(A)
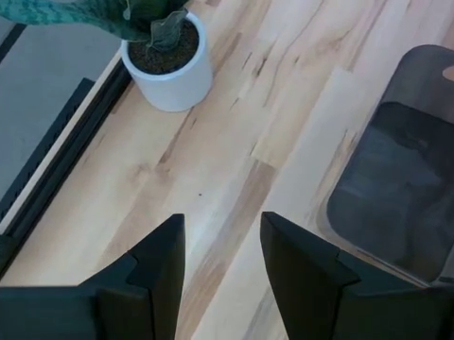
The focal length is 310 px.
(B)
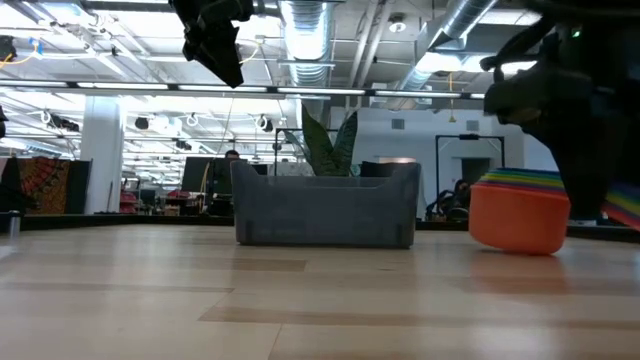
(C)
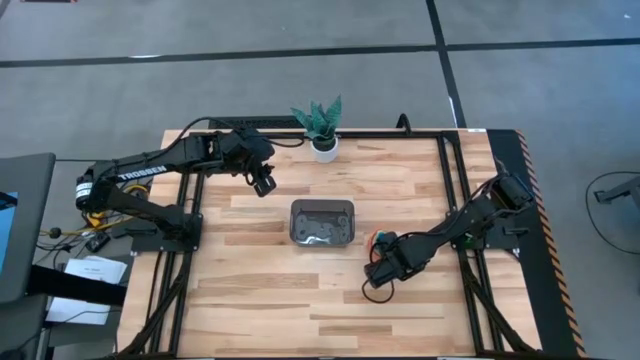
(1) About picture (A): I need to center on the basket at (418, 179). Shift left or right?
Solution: right
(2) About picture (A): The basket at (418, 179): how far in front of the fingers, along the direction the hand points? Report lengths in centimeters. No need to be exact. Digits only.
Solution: 20
